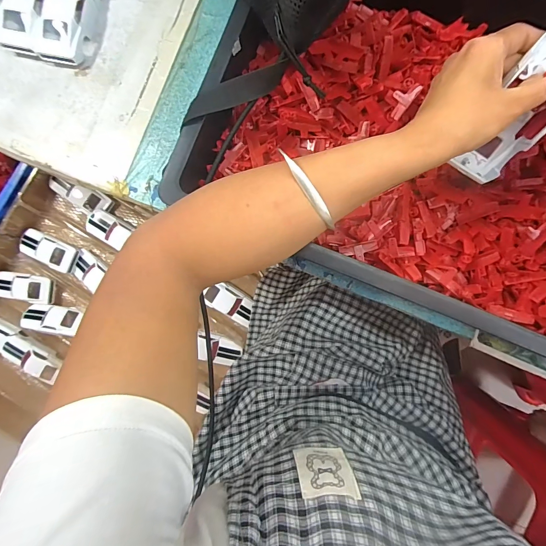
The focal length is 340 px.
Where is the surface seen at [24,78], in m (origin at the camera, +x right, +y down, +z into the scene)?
(-0.322, -0.252, 0.411)

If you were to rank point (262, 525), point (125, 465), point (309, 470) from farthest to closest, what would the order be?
1. point (309, 470)
2. point (262, 525)
3. point (125, 465)

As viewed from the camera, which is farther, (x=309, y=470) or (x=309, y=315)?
(x=309, y=315)

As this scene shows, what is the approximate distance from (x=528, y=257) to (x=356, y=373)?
0.24 meters

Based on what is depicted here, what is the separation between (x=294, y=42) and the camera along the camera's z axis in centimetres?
28.7

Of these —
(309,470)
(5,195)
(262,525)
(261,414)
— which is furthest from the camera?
(5,195)

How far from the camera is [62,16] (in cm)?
38.1

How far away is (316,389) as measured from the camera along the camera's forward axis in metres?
0.45

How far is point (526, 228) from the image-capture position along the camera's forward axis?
34.2cm

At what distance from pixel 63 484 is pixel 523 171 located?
0.44m

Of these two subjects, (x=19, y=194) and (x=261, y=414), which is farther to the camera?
(x=19, y=194)

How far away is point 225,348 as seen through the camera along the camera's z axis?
2.096ft

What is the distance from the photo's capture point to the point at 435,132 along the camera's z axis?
243 mm

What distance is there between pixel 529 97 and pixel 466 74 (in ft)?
0.17

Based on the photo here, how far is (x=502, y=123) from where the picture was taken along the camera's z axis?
24.6 centimetres

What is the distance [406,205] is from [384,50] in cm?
16.1

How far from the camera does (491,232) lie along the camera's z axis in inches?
13.71

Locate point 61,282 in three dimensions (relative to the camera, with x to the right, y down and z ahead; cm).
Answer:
(-41.6, 1.7, 65.1)

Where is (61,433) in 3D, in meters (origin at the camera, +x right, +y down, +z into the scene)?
(-0.089, 0.067, 0.144)

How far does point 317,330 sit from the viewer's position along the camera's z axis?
1.486 feet

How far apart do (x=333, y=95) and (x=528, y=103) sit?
175mm

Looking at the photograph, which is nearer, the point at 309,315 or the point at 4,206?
the point at 309,315

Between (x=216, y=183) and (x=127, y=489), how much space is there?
0.20 metres
